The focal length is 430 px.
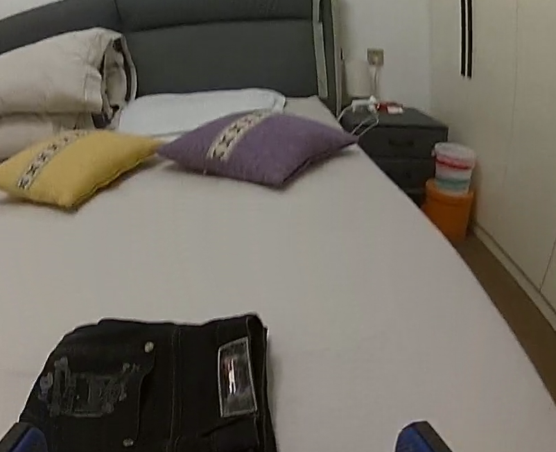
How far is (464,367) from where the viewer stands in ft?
1.616

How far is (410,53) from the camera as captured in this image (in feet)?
8.975

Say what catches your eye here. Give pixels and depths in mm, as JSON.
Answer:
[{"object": "nightstand", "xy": [403, 136], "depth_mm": 2403}]

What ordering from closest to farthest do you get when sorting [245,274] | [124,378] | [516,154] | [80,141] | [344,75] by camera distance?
[124,378] → [245,274] → [80,141] → [516,154] → [344,75]

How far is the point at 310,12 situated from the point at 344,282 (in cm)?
218.4

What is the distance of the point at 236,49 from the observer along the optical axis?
2.338 m

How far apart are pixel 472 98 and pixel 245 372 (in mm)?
2401

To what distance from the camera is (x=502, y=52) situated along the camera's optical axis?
1.907 m

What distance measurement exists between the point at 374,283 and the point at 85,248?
1.899ft

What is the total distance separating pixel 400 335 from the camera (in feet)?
1.819

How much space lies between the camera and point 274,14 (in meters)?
2.324

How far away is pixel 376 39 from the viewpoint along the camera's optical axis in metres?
2.654

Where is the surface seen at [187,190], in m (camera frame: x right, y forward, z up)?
(-0.233, 1.096, 0.094)

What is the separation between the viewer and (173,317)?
0.603 meters

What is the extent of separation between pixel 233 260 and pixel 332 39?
84.38 inches

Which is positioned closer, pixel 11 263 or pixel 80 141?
pixel 11 263

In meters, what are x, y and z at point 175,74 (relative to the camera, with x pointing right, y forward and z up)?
(-0.557, 2.310, 0.889)

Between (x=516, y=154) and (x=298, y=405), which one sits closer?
(x=298, y=405)
